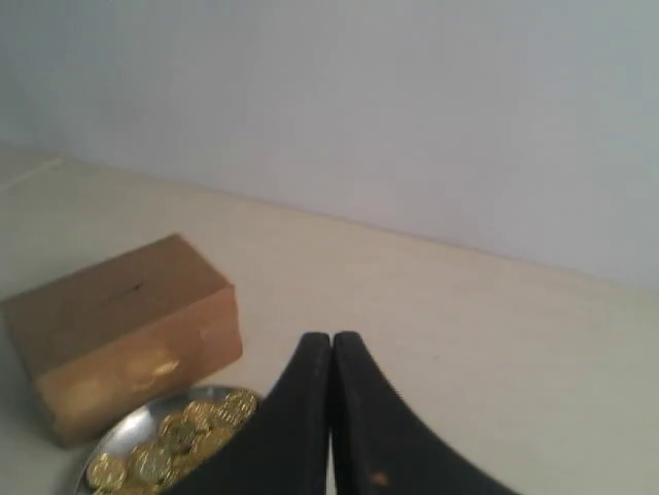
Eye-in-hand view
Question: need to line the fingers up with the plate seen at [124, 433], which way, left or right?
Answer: left

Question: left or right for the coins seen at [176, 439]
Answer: left

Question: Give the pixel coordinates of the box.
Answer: [124, 320]

